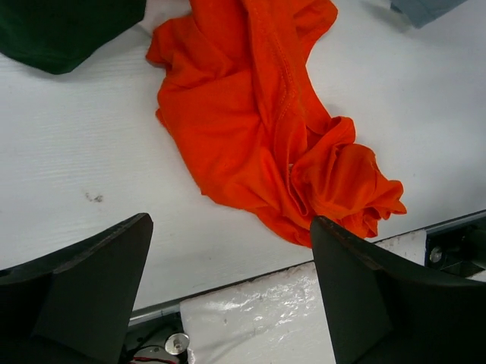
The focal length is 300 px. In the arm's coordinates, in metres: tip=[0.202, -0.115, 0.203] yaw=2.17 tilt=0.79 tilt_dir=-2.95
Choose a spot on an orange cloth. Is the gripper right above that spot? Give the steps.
Orange cloth: at (263, 149)
Spot straight below the gripper: (170, 174)
Gap right in the picture ~ 0.083 m
Gap up in the picture ~ 0.028 m
Picture right, in the arm's axes = (cos(yaw), sin(yaw)) = (cos(2.17), sin(2.17)) = (-0.564, 0.826)
Picture up, in the arm's axes = (-sin(yaw), cos(yaw)) = (-0.826, -0.564)
Move = gap right * picture right + gap up * picture up = 0.083 * (-0.564, 0.826) + 0.028 * (-0.826, -0.564) = (-0.070, 0.053) m
Target = tip + move = (0.202, -0.115) + (-0.070, 0.053) = (0.132, -0.062) m
Length of the move = sqrt((-0.070)**2 + 0.053**2) = 0.088 m
Lined up (within 0.02 m)? 0.088 >= 0.02, so no
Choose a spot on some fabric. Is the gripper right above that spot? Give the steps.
Fabric: at (49, 36)
Spot straight below the gripper: (170, 174)
Gap right in the picture ~ -0.095 m
Gap up in the picture ~ 0.117 m
Picture right, in the arm's axes = (cos(yaw), sin(yaw)) = (cos(2.17), sin(2.17)) = (-0.564, 0.826)
Picture up, in the arm's axes = (-sin(yaw), cos(yaw)) = (-0.826, -0.564)
Move = gap right * picture right + gap up * picture up = -0.095 * (-0.564, 0.826) + 0.117 * (-0.826, -0.564) = (-0.043, -0.144) m
Target = tip + move = (0.202, -0.115) + (-0.043, -0.144) = (0.159, -0.259) m
Length of the move = sqrt((-0.043)**2 + (-0.144)**2) = 0.150 m
Lined up (within 0.02 m)? 0.150 >= 0.02, so no
